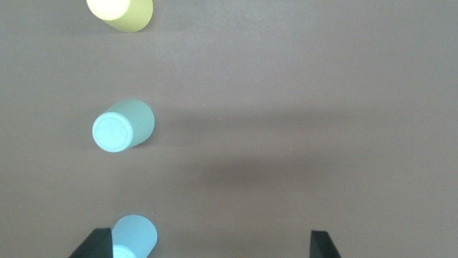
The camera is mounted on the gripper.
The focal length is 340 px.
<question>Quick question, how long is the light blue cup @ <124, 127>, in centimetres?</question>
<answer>I'd guess 9.7 centimetres.</answer>
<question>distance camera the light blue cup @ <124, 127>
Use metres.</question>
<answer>I'd estimate 0.454 metres.</answer>
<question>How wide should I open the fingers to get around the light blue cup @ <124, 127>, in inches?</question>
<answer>Looks like 2.6 inches.</answer>
